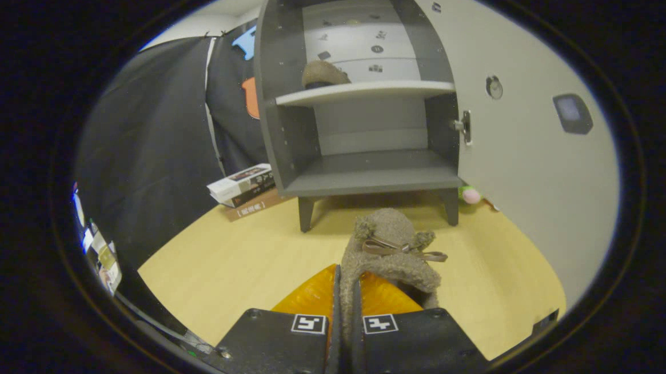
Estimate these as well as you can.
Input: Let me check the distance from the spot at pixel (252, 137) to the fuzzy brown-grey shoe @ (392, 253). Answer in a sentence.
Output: The actual distance between the spot at pixel (252, 137) and the fuzzy brown-grey shoe @ (392, 253) is close to 93.5 centimeters.
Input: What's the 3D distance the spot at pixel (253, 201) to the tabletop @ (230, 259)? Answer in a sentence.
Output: The segment joining the spot at pixel (253, 201) and the tabletop @ (230, 259) has a length of 25.8 centimeters.
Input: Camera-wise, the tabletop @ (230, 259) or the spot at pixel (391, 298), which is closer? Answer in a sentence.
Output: Of the tabletop @ (230, 259) and the spot at pixel (391, 298), the lower depth value goes to the spot at pixel (391, 298).
